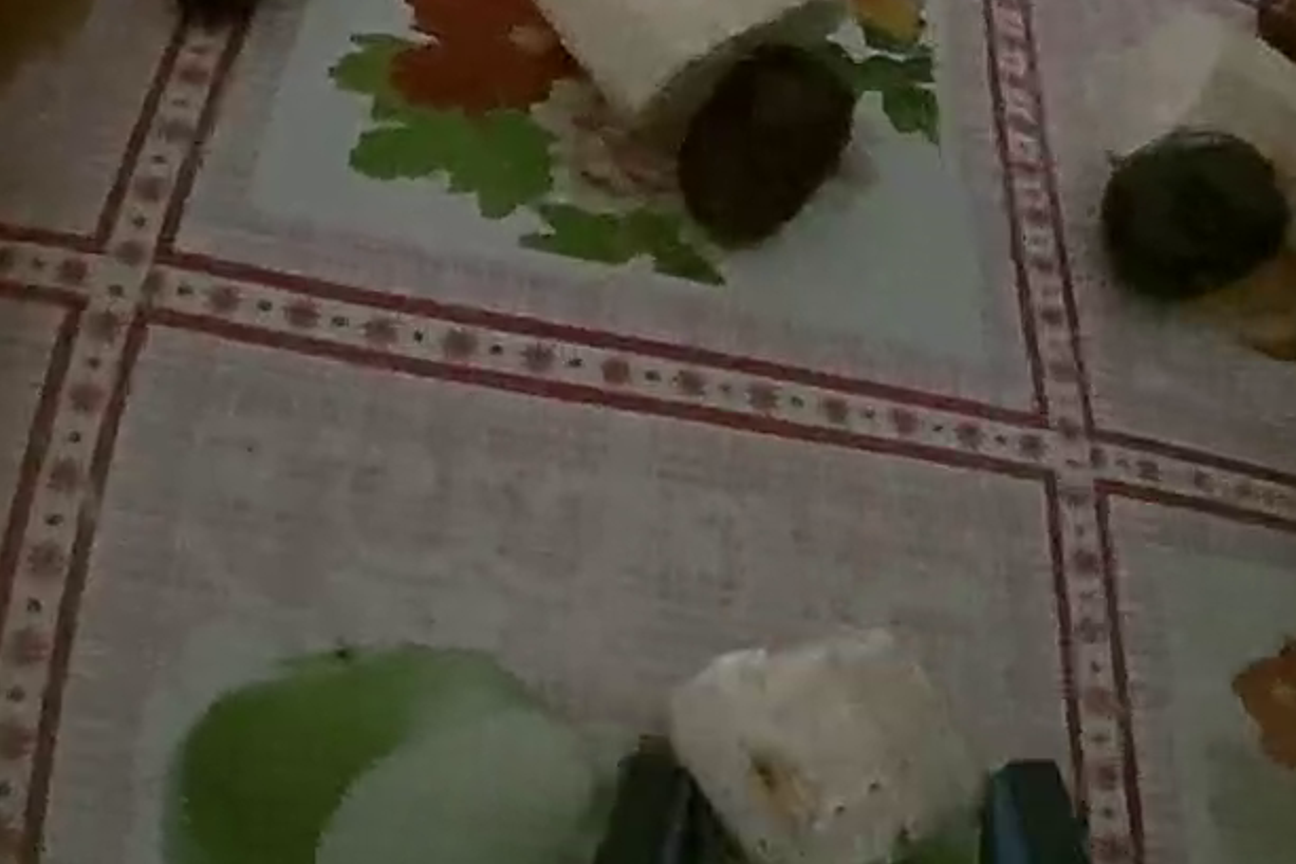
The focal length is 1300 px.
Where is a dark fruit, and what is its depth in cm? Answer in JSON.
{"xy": [1199, 205], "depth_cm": 18.3}
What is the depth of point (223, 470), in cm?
12.6
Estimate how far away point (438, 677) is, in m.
0.126
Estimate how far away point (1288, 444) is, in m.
0.193
